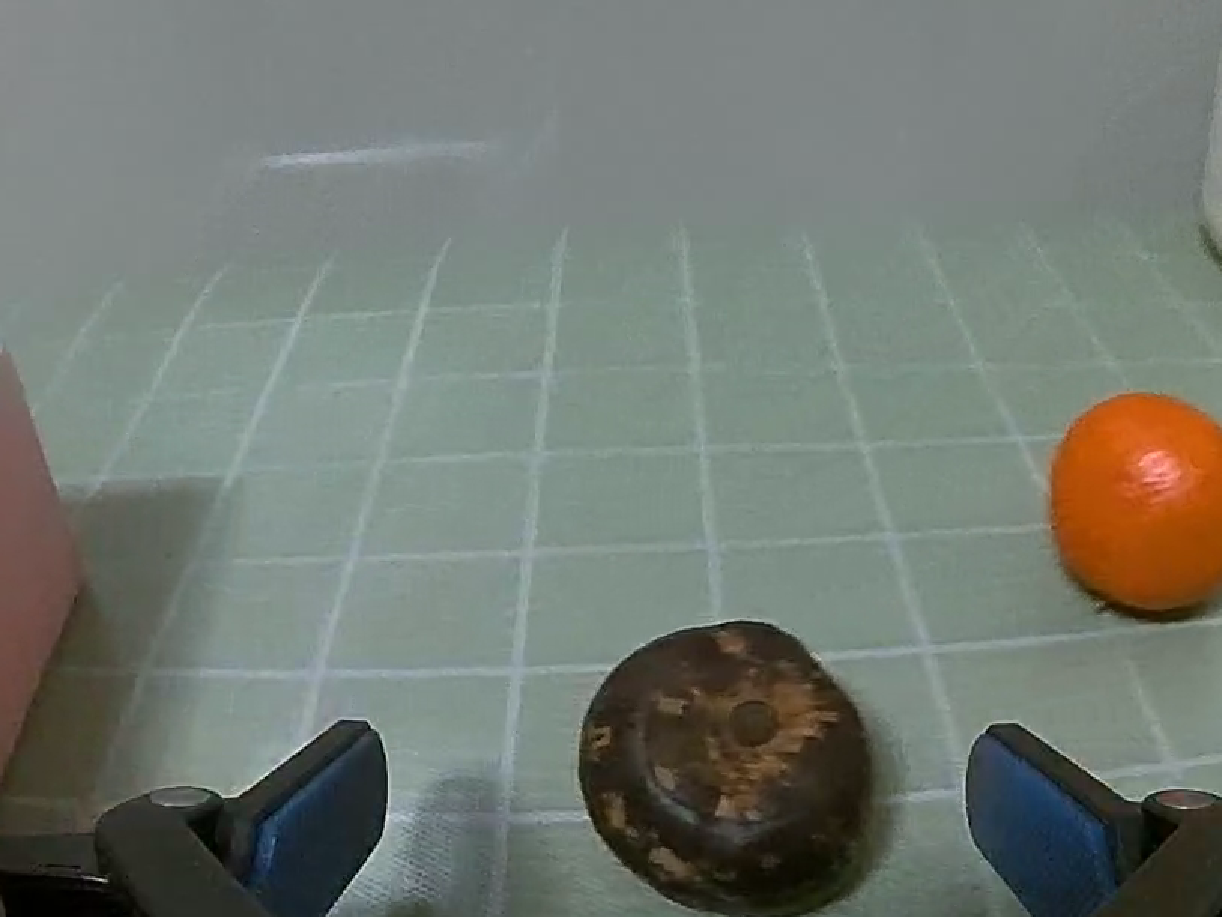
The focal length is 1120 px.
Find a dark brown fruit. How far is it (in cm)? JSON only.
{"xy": [728, 809], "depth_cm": 14.3}
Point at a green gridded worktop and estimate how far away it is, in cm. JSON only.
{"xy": [680, 394], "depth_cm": 27.2}
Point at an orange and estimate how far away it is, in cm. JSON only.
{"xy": [1155, 496], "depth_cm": 18.0}
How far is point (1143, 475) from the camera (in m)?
0.18
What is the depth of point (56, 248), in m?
0.40
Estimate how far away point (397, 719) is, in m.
0.19
